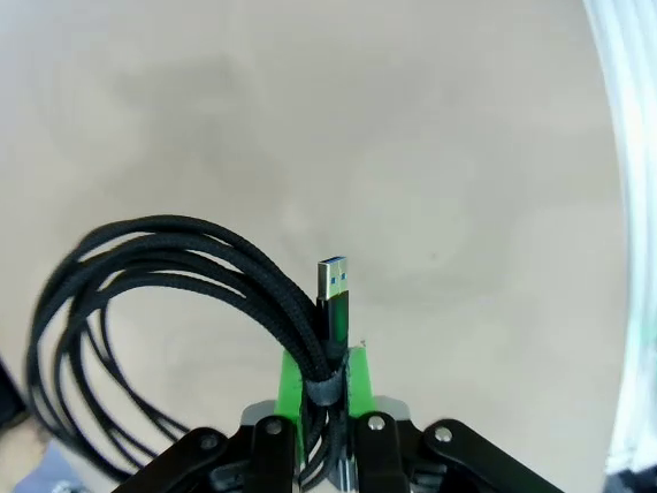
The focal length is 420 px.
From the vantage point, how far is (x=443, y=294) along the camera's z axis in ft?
0.888

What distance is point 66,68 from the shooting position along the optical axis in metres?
0.243

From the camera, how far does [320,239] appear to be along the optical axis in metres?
0.267

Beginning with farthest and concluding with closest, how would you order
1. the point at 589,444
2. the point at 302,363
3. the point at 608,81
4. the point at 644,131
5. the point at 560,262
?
1. the point at 644,131
2. the point at 589,444
3. the point at 560,262
4. the point at 608,81
5. the point at 302,363

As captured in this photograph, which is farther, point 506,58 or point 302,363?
point 506,58

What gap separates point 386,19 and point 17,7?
0.290 m

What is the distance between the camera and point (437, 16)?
21.4 centimetres

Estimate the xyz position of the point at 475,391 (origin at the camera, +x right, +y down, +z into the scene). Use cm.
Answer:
(11.3, 11.0, 29.3)

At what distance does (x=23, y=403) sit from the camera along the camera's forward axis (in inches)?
18.73

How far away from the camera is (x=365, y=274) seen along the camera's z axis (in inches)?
10.69

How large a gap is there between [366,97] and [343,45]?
0.034 m

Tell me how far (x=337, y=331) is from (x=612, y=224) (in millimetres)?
226

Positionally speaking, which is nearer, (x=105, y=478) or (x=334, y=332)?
(x=334, y=332)

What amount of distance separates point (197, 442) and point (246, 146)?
7.65 inches

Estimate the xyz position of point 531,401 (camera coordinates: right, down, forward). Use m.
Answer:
(0.163, 0.123, 0.292)

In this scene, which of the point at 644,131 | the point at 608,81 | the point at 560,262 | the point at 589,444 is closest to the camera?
the point at 608,81

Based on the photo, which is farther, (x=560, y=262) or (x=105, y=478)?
(x=105, y=478)

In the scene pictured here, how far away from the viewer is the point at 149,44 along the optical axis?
0.769 ft

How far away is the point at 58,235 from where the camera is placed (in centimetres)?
28.8

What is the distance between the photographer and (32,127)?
26.0 centimetres

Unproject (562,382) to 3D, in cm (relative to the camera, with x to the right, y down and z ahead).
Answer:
(18.6, 10.7, 28.4)

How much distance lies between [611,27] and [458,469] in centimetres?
44.3

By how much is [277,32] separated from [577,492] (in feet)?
1.599
